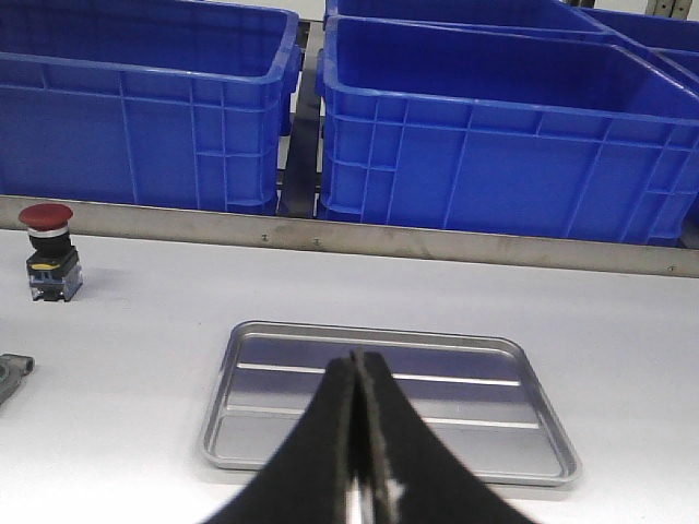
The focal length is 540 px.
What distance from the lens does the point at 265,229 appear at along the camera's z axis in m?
0.580

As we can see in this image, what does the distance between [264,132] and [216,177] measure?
70 mm

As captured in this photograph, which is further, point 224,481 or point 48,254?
point 48,254

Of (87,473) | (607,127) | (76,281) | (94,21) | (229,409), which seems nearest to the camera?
(87,473)

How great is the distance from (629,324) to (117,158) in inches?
20.62

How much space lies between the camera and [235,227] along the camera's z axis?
1.895 ft

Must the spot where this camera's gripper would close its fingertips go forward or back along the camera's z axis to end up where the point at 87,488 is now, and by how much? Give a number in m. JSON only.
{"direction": "forward", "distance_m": 0.185}

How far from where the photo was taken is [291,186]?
64.0cm

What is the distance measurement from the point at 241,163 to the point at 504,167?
0.267 metres

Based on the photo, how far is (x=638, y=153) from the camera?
0.538 metres

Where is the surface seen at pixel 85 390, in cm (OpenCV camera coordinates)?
(-17.8, 9.6, 37.0)

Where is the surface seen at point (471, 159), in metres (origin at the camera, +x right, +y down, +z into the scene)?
(0.127, -0.091, 0.547)

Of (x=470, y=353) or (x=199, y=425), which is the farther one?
(x=470, y=353)

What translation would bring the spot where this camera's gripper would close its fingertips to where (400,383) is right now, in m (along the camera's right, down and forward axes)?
(0.037, 0.068, 0.285)

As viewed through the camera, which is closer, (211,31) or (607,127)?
(607,127)

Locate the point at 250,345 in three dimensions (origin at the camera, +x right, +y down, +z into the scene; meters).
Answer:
(-0.076, 0.076, 0.427)

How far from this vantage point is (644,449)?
0.370 metres

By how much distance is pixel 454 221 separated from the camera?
59.0 cm

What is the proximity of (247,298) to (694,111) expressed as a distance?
0.510 meters

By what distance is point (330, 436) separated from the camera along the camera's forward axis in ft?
0.268

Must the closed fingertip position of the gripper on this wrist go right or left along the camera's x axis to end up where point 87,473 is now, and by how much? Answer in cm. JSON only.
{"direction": "left", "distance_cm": 15.1}

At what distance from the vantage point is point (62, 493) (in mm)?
297

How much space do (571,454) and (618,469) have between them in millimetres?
34

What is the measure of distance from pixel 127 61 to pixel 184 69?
0.079 metres

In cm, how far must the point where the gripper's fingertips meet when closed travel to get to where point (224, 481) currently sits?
23.4

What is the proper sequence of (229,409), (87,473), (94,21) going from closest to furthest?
(87,473) → (229,409) → (94,21)

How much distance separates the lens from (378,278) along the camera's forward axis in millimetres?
546
